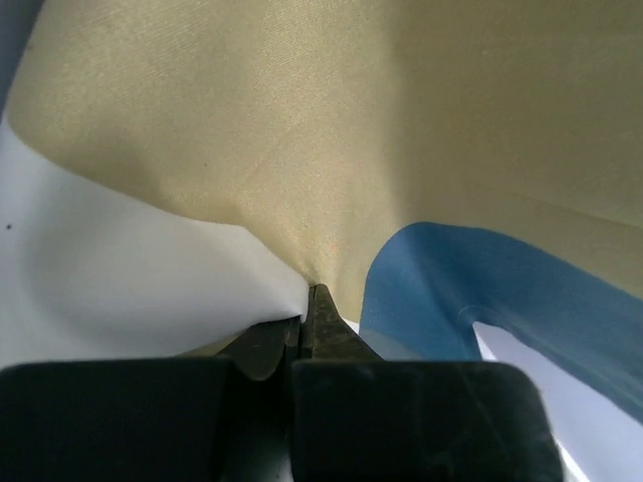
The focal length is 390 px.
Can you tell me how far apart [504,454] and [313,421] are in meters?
0.014

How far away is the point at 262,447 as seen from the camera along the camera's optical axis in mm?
60

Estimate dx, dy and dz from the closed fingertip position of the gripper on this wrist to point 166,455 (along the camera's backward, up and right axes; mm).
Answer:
(120, 0, -6)

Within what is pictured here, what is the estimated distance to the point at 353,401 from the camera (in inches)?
1.24

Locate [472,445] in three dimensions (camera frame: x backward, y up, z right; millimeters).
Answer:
(-29, -15, 11)

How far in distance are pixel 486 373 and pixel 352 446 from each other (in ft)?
0.042

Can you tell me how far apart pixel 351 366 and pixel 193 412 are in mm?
15

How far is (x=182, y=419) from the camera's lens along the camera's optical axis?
32 millimetres

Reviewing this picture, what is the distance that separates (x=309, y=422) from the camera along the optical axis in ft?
0.100

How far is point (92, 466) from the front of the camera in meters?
0.029

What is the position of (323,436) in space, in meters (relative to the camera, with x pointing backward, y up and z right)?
(-0.030, -0.014, 0.000)

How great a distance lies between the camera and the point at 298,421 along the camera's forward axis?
30 millimetres

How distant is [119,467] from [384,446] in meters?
0.020

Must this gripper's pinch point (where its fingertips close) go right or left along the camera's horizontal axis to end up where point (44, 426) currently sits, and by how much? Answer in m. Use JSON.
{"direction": "left", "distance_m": 0.016}

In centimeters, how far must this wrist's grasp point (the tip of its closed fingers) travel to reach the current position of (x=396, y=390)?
11.8

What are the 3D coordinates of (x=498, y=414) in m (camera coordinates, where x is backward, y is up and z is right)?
(-0.030, -0.013, 0.014)

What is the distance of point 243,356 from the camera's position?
3.14 inches

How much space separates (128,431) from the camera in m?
0.030

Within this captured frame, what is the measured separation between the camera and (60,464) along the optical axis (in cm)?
2.9
